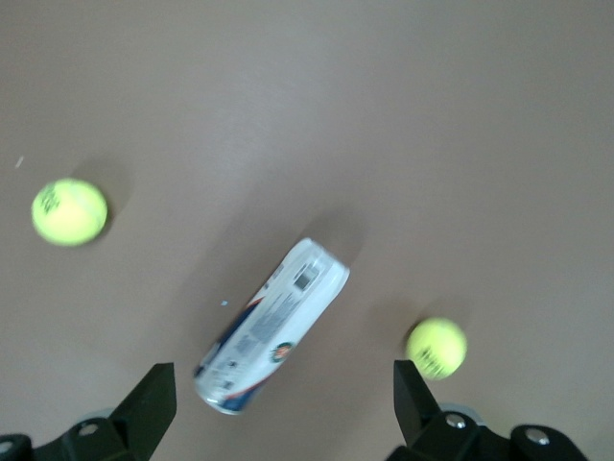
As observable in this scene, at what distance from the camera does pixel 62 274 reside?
440 millimetres

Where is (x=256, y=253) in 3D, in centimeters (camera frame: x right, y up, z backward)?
(-6.6, -2.6, -46.5)

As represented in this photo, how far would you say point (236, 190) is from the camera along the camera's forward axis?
0.450 m

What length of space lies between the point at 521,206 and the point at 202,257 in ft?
1.397

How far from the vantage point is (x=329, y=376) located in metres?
0.502

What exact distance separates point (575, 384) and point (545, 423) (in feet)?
0.242

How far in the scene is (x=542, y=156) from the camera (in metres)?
0.493

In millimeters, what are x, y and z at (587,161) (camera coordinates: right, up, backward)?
(380, 96, -502)

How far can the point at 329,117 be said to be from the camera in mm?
451

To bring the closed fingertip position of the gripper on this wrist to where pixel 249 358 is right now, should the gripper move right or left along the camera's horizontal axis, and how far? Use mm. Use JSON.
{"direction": "left", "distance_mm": 55}

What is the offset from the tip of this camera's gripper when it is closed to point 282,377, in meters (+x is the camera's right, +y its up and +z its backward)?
(-0.025, -0.135, -0.331)

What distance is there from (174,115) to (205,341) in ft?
0.918

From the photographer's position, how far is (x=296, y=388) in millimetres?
499

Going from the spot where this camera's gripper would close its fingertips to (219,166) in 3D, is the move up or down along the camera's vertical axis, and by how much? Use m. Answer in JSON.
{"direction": "up", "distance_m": 0.138}

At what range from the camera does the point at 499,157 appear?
0.485 metres

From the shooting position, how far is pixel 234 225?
0.457 metres

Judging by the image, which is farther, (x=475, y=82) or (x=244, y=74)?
(x=475, y=82)

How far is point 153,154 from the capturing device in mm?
432

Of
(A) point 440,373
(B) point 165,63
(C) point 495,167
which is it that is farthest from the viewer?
(C) point 495,167

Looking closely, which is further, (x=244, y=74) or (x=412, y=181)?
(x=412, y=181)

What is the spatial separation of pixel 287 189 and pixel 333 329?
0.638ft

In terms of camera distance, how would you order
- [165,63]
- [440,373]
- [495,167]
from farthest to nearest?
1. [495,167]
2. [440,373]
3. [165,63]

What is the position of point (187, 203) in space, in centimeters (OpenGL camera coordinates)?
(-14.6, 3.5, -44.6)

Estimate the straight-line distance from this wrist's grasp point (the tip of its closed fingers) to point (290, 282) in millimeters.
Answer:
245

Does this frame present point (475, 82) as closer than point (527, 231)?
Yes

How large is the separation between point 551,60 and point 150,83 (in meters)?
0.499

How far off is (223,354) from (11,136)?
0.339 meters
